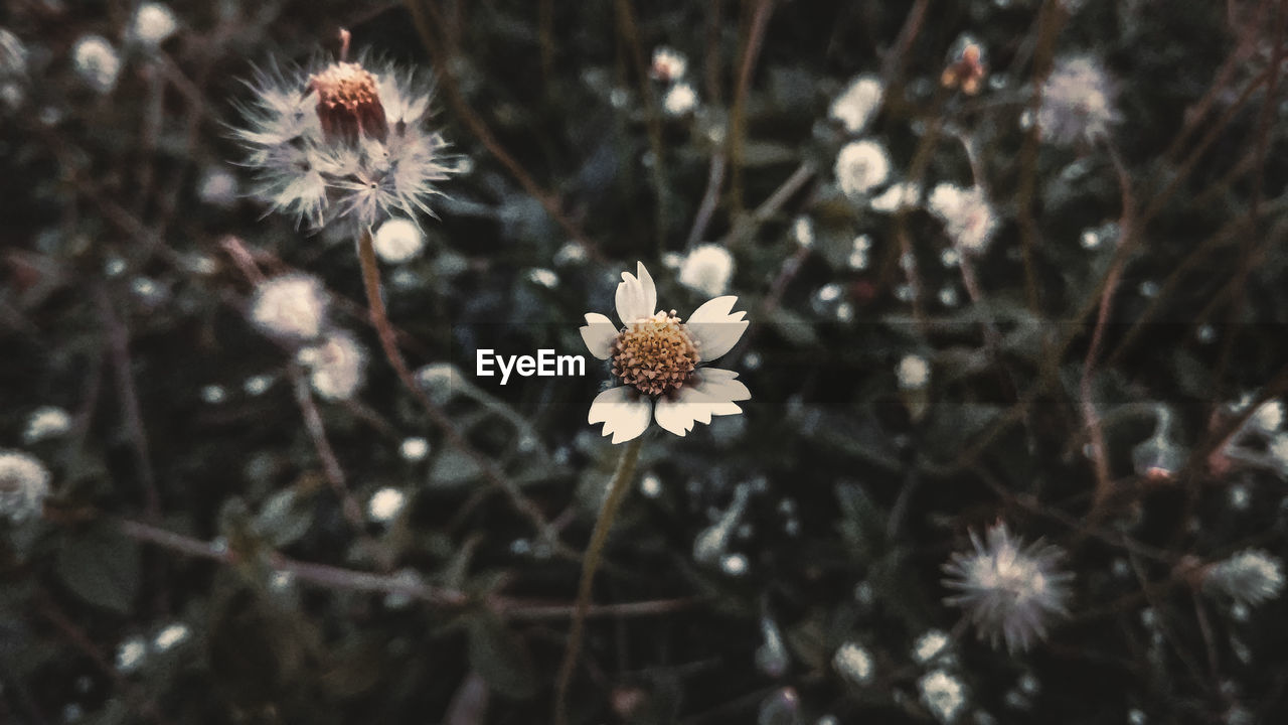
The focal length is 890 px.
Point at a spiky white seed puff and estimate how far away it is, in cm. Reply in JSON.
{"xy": [343, 143], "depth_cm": 10.1}
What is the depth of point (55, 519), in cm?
13.9
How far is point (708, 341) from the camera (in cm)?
10.2
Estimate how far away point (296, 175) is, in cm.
10.5
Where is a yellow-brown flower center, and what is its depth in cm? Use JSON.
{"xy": [654, 353], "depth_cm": 10.1}
